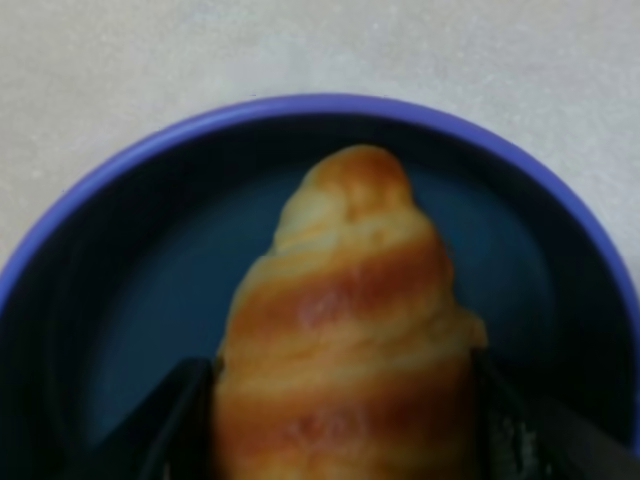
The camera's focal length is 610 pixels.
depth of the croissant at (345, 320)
roughly 9.9 cm
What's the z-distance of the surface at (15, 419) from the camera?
roughly 13.4 cm
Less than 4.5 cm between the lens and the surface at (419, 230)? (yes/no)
no
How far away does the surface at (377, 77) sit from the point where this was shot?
roughly 15.3 cm
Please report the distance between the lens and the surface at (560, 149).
roughly 16.2 cm
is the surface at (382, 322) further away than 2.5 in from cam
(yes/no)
yes
